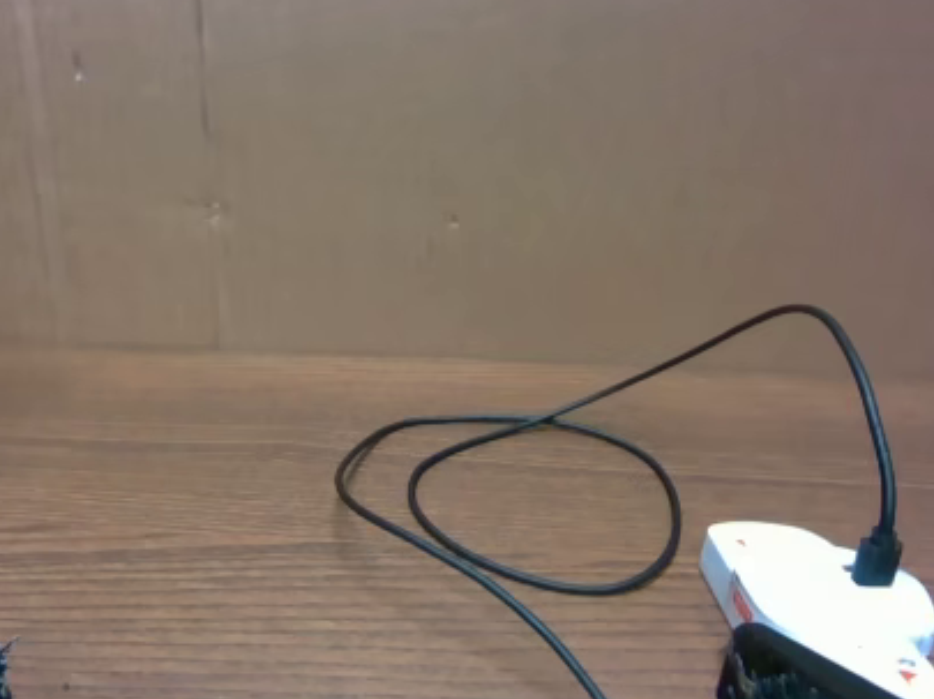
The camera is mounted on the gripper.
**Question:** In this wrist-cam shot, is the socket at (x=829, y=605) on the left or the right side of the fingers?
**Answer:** right

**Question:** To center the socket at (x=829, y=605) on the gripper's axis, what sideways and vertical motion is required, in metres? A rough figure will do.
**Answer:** 0.20 meters right and 0.14 meters down

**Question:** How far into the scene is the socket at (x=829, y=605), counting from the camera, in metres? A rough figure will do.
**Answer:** 0.31 meters

